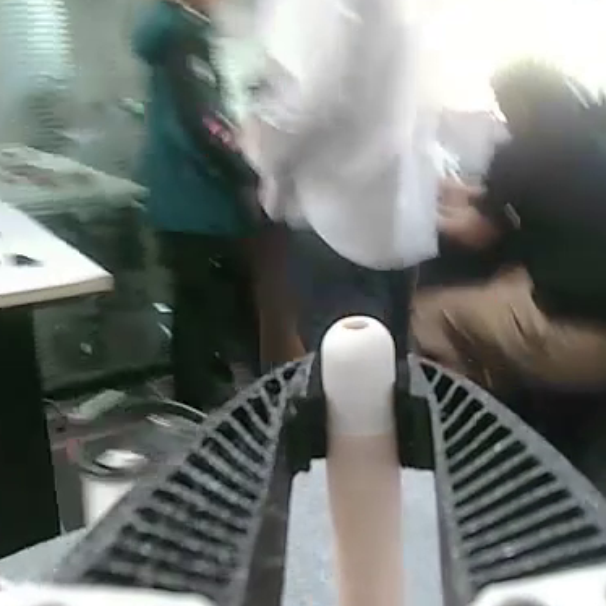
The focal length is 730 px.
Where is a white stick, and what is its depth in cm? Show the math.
Position in the image: (363, 477)
Endpoints: (328, 484), (399, 480)
Apparent size = √((399 − 328)² + (484 − 480)²) = 71 px
Actual size ≈ 1.3 cm
Distance from the camera = focal length × actual size / apparent size = 730 × 1.3 / 71 = 13.4 cm
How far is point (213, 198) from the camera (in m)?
1.97
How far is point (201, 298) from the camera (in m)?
2.03
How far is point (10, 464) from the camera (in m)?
1.37
